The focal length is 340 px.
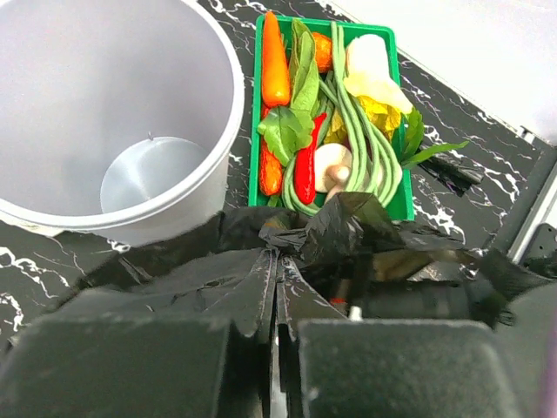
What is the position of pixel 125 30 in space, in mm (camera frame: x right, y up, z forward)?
(-166, 196, 362)

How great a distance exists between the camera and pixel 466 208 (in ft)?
1.933

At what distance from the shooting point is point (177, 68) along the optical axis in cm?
40.4

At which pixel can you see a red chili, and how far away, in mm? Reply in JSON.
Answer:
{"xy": [306, 165], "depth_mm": 506}

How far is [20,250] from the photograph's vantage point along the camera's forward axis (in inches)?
19.32

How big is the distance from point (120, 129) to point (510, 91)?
0.719 meters

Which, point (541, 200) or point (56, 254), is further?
point (541, 200)

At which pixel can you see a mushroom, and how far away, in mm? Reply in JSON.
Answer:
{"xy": [334, 165], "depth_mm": 523}

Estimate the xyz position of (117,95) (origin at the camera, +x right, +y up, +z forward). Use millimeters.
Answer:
(-215, 155, 446)

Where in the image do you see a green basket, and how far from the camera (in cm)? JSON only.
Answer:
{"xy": [255, 121], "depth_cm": 52.0}

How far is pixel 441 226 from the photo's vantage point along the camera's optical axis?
57.3cm

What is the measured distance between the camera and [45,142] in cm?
38.5

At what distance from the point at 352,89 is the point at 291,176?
0.536 ft

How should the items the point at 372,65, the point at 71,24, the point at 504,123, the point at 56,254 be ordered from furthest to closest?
the point at 504,123, the point at 372,65, the point at 56,254, the point at 71,24

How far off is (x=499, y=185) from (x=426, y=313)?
53.4 cm

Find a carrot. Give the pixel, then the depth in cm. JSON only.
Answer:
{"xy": [275, 62], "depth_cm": 53.6}

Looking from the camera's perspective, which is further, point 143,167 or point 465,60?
point 465,60

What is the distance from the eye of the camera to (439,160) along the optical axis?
1.949 ft

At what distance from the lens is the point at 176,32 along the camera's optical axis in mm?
352

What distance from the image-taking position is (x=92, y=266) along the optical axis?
1.626ft

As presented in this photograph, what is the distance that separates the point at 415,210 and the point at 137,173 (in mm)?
464

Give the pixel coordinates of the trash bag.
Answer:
[339, 231]
